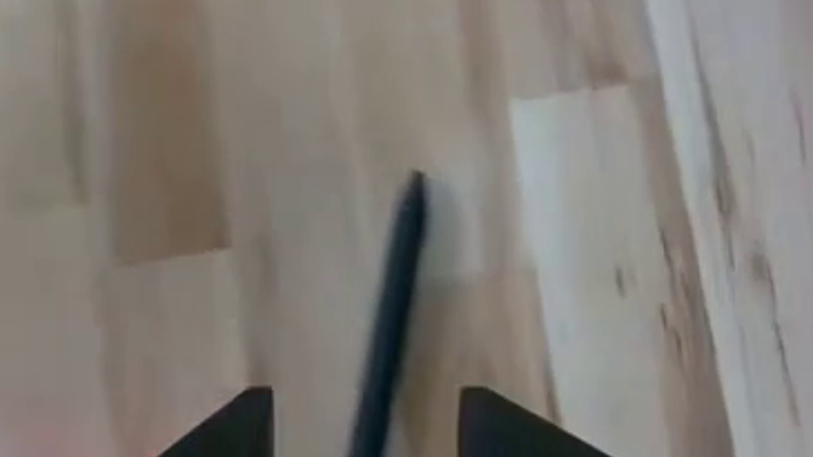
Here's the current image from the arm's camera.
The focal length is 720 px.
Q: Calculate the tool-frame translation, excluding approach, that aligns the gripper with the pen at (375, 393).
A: Shift 8 millimetres to the right and 42 millimetres down.
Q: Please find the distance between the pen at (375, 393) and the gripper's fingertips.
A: About 100 millimetres straight-line.
